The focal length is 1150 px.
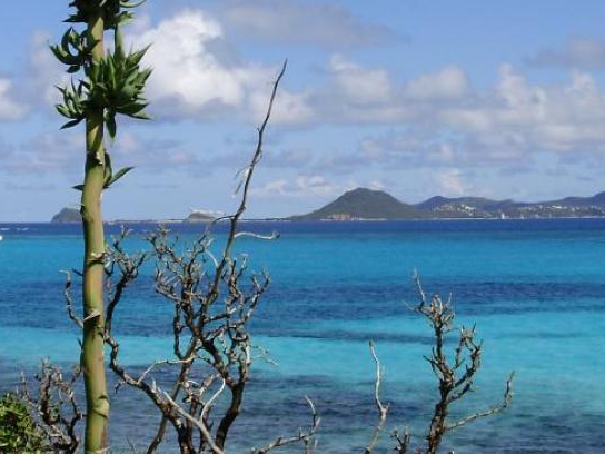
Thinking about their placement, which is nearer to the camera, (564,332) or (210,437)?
(210,437)

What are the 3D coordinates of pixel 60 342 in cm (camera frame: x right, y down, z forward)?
(-1008, 477, 4857)

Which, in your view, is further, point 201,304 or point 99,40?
point 201,304

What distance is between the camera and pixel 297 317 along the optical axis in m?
58.2

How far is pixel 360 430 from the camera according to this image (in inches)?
1127

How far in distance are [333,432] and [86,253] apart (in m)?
24.3

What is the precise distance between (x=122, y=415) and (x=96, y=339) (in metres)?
25.7

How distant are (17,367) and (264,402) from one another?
38.1 feet

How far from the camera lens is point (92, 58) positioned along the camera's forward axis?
432 cm

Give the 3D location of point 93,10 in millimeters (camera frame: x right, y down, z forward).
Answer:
(-794, -822, 4338)

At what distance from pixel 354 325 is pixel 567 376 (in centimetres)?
1682

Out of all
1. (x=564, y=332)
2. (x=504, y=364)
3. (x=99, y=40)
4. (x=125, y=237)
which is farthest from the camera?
(x=564, y=332)

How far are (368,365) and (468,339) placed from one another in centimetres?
3183

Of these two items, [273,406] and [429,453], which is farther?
[273,406]

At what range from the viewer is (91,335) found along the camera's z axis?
4.27m

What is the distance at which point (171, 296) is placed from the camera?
7.75 metres

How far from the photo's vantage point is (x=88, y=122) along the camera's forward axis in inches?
170

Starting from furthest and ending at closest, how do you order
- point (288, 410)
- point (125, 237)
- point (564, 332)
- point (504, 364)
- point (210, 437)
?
point (564, 332), point (504, 364), point (288, 410), point (125, 237), point (210, 437)

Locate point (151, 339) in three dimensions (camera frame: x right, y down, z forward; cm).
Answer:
(-638, 475, 4936)

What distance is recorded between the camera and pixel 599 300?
232 ft

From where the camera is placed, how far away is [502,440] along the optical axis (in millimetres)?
27978

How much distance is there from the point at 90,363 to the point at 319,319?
5293 centimetres

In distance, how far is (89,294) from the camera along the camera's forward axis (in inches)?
166
